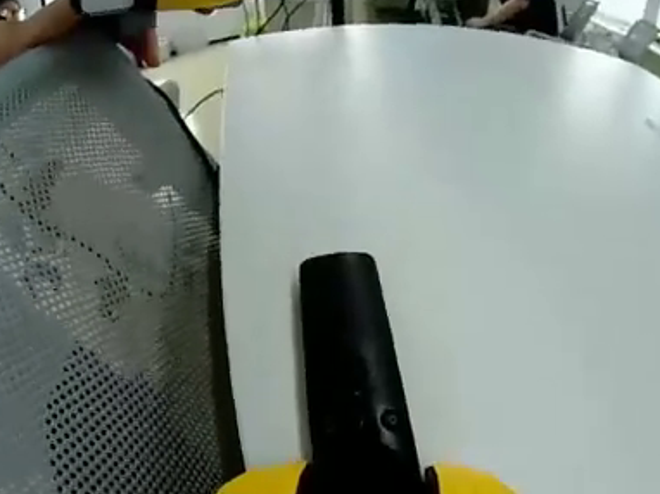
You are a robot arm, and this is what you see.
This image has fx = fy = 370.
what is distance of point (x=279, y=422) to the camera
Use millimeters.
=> 133 millimeters.
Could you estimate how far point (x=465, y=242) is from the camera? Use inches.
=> 7.7 inches.
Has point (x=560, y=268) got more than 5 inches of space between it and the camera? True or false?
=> True.
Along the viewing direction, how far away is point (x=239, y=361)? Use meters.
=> 0.153 meters.
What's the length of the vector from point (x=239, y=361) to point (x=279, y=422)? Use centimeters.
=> 3.4 centimeters.
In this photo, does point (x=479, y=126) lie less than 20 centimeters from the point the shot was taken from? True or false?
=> False.
